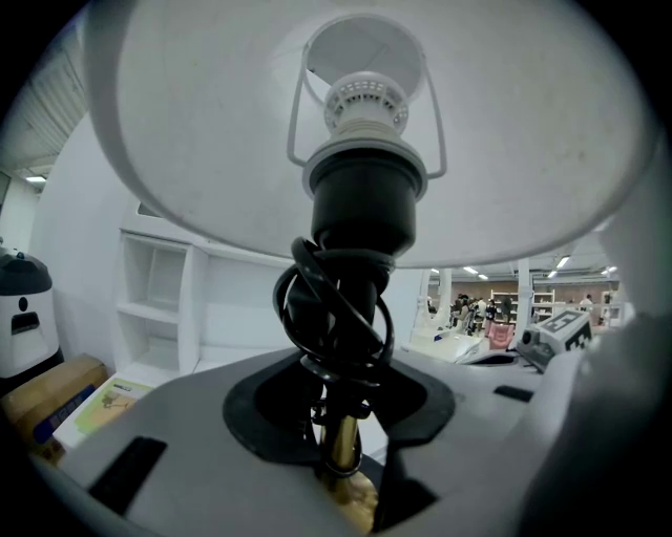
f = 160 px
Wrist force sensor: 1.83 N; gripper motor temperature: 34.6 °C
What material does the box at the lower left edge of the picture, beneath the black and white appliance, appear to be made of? Brown cardboard
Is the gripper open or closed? The gripper appears to be open, although its jaws are only partly visible.
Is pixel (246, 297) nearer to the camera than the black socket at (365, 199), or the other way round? The black socket at (365, 199)
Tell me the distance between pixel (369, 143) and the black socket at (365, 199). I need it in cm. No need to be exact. 4 centimeters
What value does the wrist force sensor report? The wrist force sensor reports 1.83 N.
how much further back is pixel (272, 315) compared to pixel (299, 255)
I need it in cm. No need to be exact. 67 centimeters
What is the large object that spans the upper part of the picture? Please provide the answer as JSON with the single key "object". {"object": "lampshade"}
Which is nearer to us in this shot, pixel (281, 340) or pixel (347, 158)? Pixel (347, 158)
